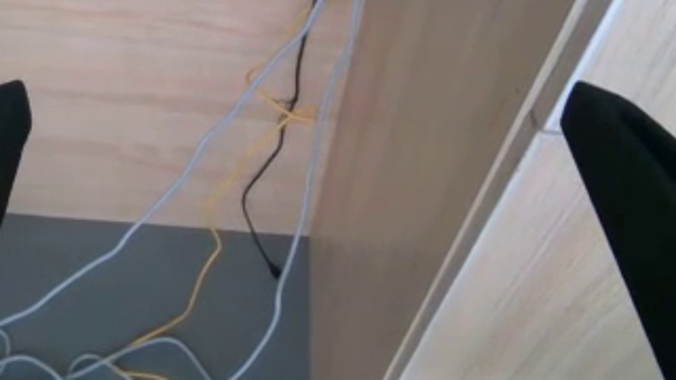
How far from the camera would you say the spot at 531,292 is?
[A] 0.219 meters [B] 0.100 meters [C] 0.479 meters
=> [C] 0.479 meters
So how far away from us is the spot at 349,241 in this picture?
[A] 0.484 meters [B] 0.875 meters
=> [B] 0.875 meters
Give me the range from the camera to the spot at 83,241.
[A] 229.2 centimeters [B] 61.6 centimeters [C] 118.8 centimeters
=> [C] 118.8 centimeters
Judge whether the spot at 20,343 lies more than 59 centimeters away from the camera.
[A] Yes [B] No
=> [A] Yes
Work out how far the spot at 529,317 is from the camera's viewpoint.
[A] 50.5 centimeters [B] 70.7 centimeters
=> [A] 50.5 centimeters
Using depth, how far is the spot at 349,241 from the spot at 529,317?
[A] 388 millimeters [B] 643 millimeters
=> [A] 388 millimeters
